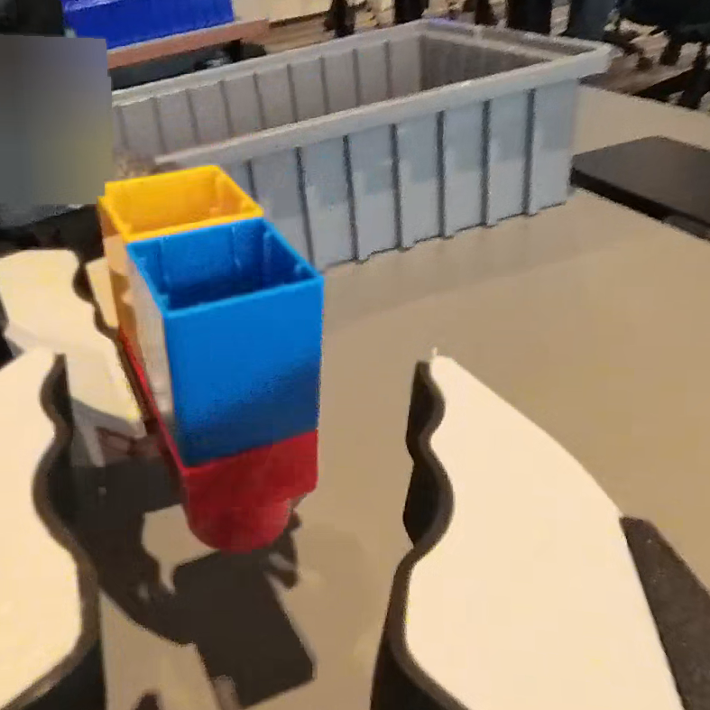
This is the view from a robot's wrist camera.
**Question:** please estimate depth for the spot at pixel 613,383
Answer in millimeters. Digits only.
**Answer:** 365

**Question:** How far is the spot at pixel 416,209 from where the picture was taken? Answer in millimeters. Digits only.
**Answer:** 517

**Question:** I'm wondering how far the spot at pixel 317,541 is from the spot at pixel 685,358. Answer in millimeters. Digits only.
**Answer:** 207

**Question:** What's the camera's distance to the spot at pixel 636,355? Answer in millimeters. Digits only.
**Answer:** 386

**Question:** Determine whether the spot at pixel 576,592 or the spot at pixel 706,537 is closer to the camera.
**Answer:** spot at pixel 576,592

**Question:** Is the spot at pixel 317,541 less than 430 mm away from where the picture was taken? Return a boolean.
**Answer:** True

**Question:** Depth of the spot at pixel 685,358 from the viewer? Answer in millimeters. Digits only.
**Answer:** 380

